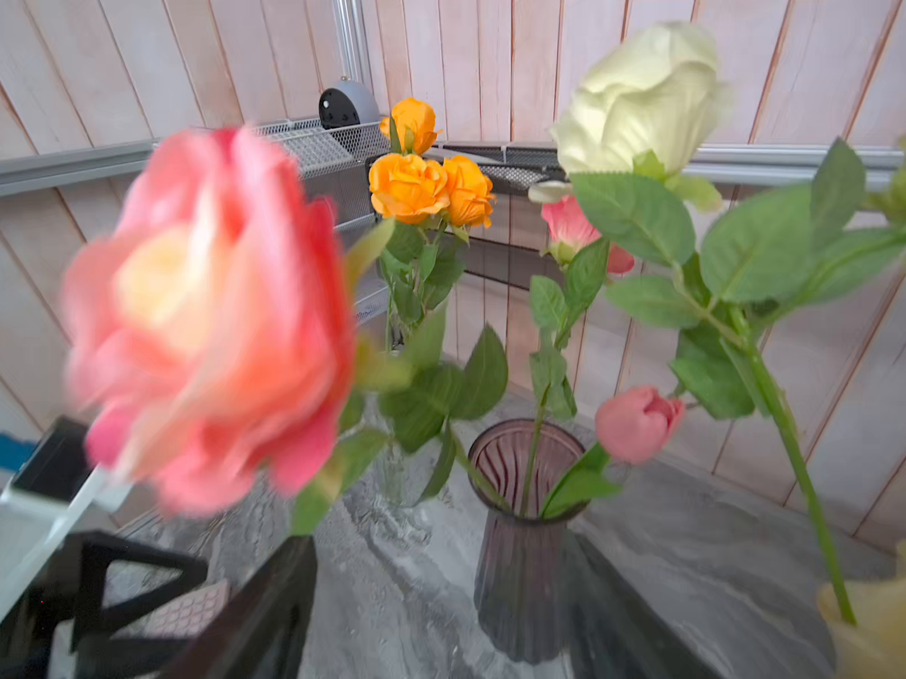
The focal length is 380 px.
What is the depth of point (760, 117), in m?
0.39
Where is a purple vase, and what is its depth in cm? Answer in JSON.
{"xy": [515, 599], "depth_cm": 34.2}
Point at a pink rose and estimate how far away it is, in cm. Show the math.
Pixel: (637, 418)
Endpoints: (617, 458), (654, 387)
Apparent size = sqrt((654 - 617)^2 + (458 - 387)^2) = 80 px
Physical size: about 4.1 cm
Depth = focal length * physical size / apparent size = 380 * 4.1 / 80 = 19.5 cm
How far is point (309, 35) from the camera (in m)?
0.59
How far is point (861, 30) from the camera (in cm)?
32.7
